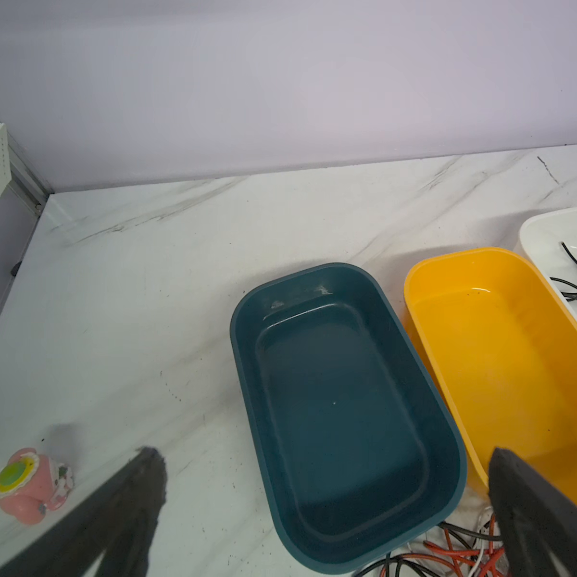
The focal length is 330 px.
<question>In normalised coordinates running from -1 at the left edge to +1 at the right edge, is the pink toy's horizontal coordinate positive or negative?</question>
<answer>negative</answer>
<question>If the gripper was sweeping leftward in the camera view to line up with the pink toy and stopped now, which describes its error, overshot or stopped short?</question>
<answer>stopped short</answer>
